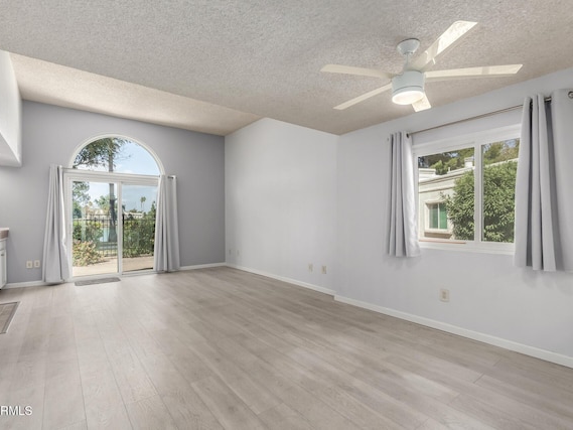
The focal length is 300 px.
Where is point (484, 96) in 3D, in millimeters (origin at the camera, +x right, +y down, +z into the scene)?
(1905, -1142, 2897)

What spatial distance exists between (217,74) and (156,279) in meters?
4.42

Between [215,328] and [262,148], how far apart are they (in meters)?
3.98

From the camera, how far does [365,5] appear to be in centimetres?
169

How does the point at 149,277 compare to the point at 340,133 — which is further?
the point at 149,277

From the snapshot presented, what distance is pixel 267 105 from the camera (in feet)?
10.3

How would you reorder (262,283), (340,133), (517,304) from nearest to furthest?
(517,304) → (340,133) → (262,283)

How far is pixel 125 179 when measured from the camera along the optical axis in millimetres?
6054

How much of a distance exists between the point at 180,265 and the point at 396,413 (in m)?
5.74

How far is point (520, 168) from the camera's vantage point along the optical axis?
2585 millimetres

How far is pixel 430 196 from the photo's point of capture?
346 cm

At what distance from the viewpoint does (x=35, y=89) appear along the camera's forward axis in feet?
15.0

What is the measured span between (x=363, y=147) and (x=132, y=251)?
5043 millimetres

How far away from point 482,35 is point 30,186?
6.57m

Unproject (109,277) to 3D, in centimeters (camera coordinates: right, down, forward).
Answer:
(-345, 122, 578)

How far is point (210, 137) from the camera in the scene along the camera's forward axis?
7220 mm

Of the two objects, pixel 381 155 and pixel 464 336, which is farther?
pixel 381 155

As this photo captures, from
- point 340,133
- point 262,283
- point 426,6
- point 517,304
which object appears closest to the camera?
point 426,6

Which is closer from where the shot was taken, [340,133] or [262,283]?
[340,133]

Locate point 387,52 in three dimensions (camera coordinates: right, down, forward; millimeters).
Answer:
(728, -1175, 2175)

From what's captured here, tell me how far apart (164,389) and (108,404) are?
13.2 inches

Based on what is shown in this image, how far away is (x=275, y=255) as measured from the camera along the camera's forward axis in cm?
583

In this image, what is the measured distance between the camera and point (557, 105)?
7.83 feet
